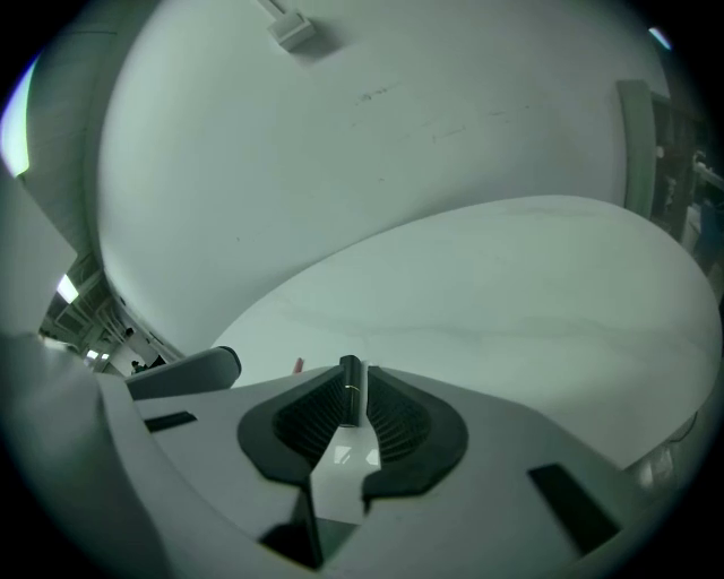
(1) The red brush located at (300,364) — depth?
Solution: About 23.3 cm.
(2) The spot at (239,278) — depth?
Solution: About 65.1 cm.
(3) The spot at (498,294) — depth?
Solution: About 16.4 cm.
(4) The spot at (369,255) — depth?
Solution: About 40.1 cm.
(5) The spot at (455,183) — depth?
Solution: About 36.9 cm.
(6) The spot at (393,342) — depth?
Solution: About 19.4 cm.
